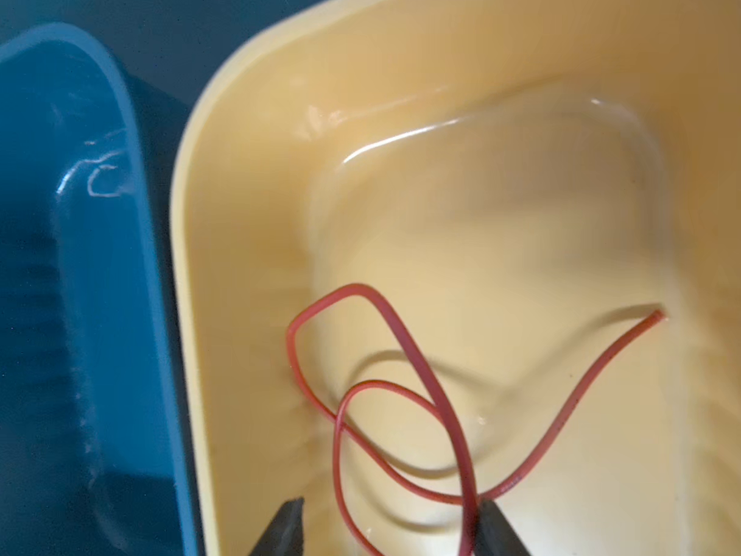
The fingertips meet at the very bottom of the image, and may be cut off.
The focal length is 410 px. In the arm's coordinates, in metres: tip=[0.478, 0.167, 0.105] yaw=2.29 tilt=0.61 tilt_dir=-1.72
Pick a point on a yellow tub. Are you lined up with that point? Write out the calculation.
Yellow tub: pixel (547, 136)
Where the gripper would land, going straight down: (459, 423)
Error right in the picture ≈ 0.032 m
Error up in the picture ≈ 0.099 m
Picture right, in the arm's axes = (cos(yaw), sin(yaw)) = (cos(2.29), sin(2.29)) = (-0.659, 0.752)
Picture up, in the arm's axes = (-sin(yaw), cos(yaw)) = (-0.752, -0.659)
Move = error right × picture right + error up × picture up = 0.032 × (-0.659, 0.752) + 0.099 × (-0.752, -0.659) = (-0.096, -0.041) m
Goal = tip + move = (0.478, 0.167) + (-0.096, -0.041) = (0.382, 0.126) m
Distance to move = √((-0.096)² + (-0.041)²) = 0.104 m
Lined up (within 0.02 m)? 0.104 ≥ 0.02, so no
